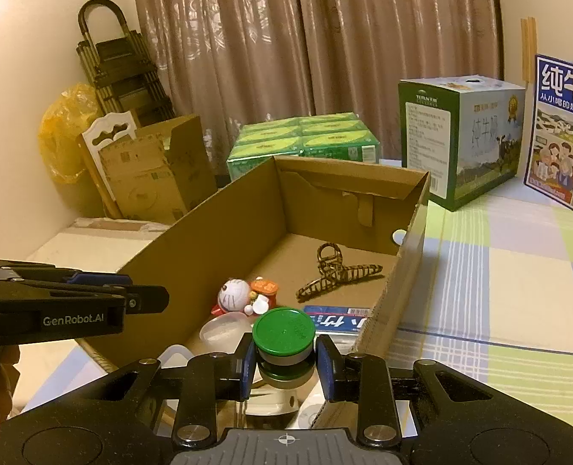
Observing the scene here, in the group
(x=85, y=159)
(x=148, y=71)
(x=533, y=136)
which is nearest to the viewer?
(x=533, y=136)

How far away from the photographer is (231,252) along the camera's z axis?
1.267 ft

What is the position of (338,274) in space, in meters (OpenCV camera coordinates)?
(0.063, 0.051, 0.383)

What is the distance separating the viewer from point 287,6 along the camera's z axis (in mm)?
1219

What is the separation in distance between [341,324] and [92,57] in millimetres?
1843

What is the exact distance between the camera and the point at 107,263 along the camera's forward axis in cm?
103.0

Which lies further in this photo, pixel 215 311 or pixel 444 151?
pixel 444 151

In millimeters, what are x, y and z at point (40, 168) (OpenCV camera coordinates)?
(-1216, -359, 1213)

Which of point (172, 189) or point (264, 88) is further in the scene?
point (264, 88)

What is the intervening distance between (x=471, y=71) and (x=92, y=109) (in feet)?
5.710

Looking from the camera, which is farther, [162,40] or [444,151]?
[162,40]

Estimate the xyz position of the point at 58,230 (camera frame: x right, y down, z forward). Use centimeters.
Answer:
(-119.4, -4.3, 135.5)

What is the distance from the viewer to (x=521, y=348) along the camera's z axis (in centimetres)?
25.3

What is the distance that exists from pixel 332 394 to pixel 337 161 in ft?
1.063

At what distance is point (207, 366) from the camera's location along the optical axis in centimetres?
8.5

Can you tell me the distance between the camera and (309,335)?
0.127m

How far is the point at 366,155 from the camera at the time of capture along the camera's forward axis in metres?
0.524

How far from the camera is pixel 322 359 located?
0.359 ft

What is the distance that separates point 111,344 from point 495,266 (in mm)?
462

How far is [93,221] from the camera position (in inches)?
53.70

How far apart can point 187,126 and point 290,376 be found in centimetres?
118.6

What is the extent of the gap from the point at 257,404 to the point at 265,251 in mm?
253

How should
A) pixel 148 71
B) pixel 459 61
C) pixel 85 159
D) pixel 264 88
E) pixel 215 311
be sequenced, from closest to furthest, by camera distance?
1. pixel 215 311
2. pixel 459 61
3. pixel 85 159
4. pixel 264 88
5. pixel 148 71
